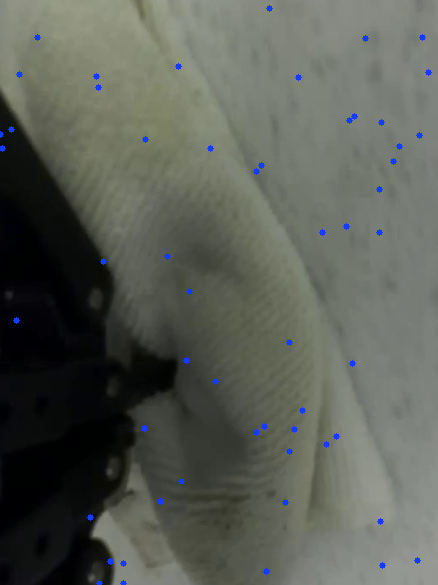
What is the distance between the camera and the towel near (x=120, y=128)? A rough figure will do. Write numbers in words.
fourteen centimetres
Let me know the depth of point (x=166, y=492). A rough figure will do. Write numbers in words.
sixteen centimetres
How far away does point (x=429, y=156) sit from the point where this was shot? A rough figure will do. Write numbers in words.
twelve centimetres
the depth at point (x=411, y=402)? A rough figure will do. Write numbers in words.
fourteen centimetres
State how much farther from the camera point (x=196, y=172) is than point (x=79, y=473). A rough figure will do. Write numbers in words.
three centimetres
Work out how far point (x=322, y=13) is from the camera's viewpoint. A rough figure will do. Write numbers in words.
twelve centimetres
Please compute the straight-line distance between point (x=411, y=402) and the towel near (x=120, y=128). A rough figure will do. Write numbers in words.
nine centimetres
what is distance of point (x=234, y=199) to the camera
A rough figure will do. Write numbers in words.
fourteen centimetres
